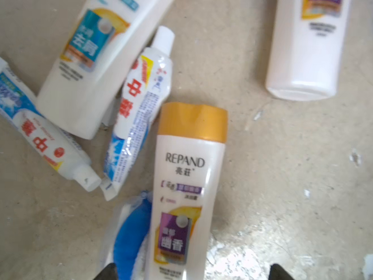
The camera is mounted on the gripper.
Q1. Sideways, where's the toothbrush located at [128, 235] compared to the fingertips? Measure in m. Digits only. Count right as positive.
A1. -0.041

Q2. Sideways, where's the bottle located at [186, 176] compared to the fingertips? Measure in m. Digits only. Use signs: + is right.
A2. -0.003

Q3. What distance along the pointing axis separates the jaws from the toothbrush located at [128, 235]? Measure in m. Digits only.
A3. 0.028

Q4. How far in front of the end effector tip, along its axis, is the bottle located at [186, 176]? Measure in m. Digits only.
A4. 0.032

